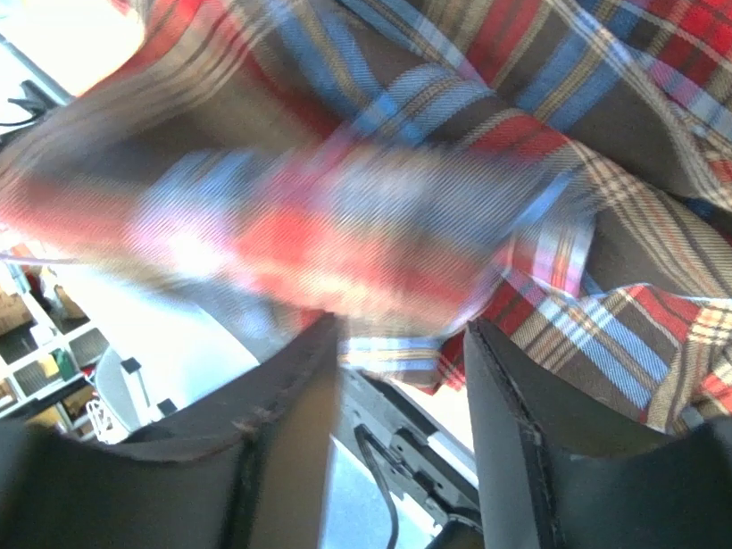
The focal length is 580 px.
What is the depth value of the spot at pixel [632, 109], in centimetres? 18.9 centimetres.
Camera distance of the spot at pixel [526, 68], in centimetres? About 21.2 centimetres from the camera.
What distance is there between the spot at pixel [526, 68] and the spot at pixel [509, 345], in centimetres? Looks like 13.7 centimetres.
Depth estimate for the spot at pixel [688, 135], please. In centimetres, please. Looks like 17.9 centimetres.
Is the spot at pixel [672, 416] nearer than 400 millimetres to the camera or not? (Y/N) Y.
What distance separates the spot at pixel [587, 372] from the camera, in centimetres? Close to 26.0 centimetres.
